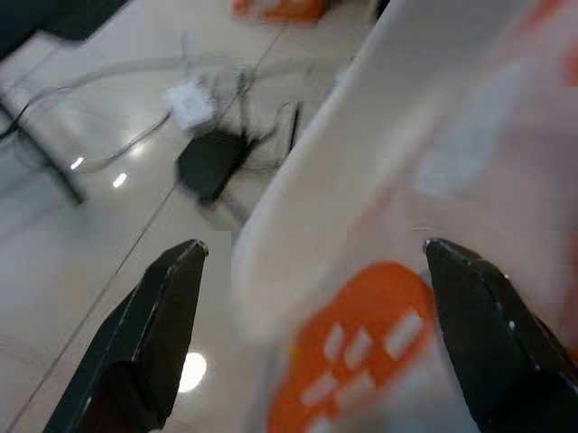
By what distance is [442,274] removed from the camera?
0.10 metres

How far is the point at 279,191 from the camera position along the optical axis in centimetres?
43.5

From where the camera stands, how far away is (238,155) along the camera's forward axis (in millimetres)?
913

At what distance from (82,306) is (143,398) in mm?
828

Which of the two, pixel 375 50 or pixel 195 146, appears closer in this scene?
pixel 375 50

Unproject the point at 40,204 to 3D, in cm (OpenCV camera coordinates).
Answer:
(-59.0, -2.5, 84.9)

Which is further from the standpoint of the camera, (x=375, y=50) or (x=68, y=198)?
(x=68, y=198)

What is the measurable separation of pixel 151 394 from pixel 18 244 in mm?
944

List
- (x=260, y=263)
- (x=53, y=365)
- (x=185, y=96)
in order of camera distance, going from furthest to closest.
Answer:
(x=185, y=96)
(x=53, y=365)
(x=260, y=263)

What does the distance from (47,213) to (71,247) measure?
109 mm

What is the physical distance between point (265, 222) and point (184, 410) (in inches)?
19.40

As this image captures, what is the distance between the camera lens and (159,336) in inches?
2.91

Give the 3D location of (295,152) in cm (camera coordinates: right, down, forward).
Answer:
(0.2, -7.8, 45.5)

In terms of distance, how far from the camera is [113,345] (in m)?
0.07

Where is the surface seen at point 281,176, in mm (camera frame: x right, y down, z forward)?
(-15, -46, 441)

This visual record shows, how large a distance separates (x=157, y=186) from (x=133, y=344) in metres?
0.88

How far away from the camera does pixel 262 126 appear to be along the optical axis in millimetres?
992

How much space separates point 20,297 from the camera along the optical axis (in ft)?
2.53

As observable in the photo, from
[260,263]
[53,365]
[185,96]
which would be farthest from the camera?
[185,96]

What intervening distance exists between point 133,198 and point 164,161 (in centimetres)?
12.2

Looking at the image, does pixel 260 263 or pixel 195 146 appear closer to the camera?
pixel 260 263

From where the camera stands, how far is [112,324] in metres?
0.07

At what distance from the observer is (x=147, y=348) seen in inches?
2.75
